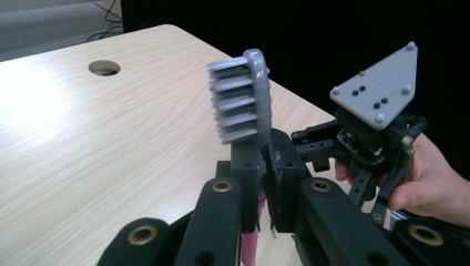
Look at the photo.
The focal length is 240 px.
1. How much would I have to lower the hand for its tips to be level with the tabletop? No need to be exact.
Around 19 cm
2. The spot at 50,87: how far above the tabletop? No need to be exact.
Around 0 cm
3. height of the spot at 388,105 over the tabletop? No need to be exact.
Around 19 cm
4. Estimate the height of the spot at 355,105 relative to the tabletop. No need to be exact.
Around 17 cm
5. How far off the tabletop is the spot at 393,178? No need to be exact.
Around 14 cm
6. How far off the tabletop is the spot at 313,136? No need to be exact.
Around 11 cm
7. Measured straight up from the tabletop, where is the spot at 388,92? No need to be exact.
Around 19 cm
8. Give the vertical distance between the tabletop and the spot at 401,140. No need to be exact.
Around 17 cm
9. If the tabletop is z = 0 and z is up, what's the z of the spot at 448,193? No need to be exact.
Around 13 cm
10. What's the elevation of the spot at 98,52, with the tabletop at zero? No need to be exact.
Around 0 cm
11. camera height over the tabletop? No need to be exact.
Around 27 cm
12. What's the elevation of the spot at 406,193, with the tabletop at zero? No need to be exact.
Around 13 cm
